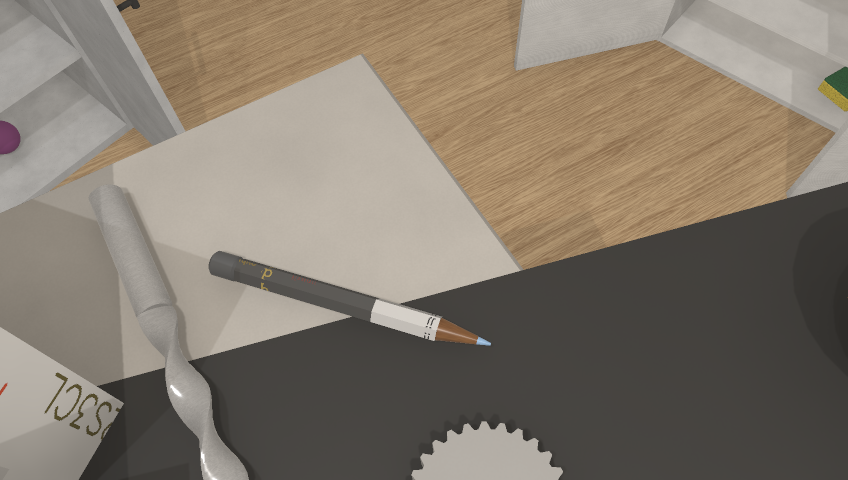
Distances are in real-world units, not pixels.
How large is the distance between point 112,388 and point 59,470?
0.031 m

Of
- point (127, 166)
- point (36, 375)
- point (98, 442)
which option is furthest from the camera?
point (127, 166)

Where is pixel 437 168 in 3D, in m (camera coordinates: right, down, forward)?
(0.005, -0.028, 0.253)

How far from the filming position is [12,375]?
0.160 metres

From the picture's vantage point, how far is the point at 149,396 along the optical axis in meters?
0.212

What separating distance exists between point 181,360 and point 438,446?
0.087 metres

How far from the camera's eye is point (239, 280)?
22.6 centimetres

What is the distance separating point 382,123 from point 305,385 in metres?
0.110

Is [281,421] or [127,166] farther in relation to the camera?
[127,166]

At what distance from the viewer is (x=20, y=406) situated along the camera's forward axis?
0.545 feet

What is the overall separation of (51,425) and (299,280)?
0.271 ft

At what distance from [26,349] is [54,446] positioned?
38 mm

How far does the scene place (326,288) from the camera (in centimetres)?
22.0

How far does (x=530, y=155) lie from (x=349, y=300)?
1125 mm

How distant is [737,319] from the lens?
219 millimetres

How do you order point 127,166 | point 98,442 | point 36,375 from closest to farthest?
point 36,375
point 98,442
point 127,166

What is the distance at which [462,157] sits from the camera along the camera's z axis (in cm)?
130.3

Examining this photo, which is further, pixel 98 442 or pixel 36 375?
pixel 98 442

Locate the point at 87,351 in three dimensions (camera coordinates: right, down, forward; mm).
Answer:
(-114, 38, 221)

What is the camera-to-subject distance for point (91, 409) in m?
0.195

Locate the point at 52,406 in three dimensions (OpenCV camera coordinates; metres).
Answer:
(-0.101, 0.045, 0.178)

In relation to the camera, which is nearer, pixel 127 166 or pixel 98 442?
pixel 98 442

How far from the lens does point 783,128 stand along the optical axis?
4.315 ft
